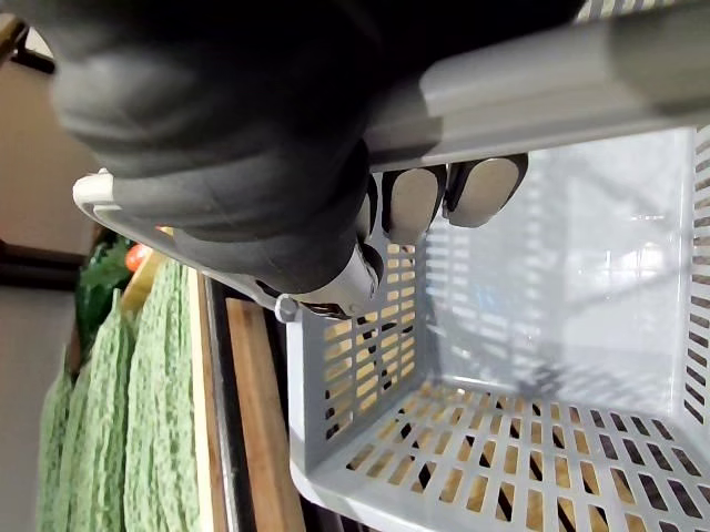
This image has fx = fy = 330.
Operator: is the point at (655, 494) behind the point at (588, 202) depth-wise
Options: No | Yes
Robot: No
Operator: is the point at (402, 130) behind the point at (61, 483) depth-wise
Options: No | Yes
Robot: No
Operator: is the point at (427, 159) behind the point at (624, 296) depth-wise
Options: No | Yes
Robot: No
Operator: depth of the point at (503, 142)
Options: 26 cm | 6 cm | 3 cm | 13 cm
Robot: 6 cm
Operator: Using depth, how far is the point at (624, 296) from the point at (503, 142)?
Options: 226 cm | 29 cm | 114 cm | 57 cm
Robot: 29 cm
